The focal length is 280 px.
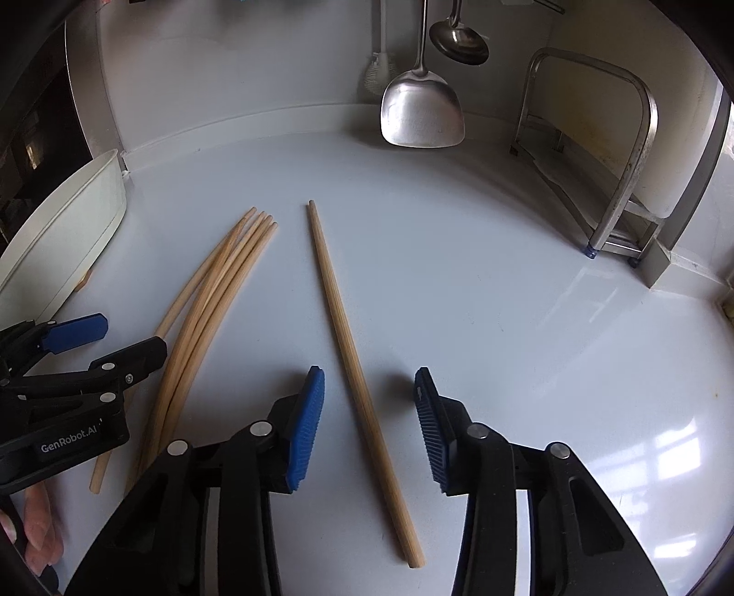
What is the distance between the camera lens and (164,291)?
0.160m

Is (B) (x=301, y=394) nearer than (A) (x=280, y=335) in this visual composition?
Yes

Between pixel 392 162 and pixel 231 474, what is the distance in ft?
0.951

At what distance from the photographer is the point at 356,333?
0.143 meters

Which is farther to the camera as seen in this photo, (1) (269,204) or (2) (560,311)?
(1) (269,204)

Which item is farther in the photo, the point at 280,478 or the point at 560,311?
the point at 560,311

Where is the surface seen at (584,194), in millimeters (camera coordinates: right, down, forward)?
(225, -124, 211)

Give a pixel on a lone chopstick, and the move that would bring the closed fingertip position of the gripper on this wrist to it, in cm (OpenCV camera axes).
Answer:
[353, 367], offset (-0.8, -1.1, 0.1)

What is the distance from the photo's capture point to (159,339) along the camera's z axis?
122 mm

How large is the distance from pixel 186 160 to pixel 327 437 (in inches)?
17.00

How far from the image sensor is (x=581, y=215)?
186mm

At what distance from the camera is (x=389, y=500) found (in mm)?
96

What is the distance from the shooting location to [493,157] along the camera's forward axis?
29.2 cm

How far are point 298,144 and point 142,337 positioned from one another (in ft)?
0.931

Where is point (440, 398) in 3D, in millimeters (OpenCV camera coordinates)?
(25, 30, 94)

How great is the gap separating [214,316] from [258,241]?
0.213 ft

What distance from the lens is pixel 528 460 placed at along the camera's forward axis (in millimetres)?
69

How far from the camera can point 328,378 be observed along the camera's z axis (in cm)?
12.9
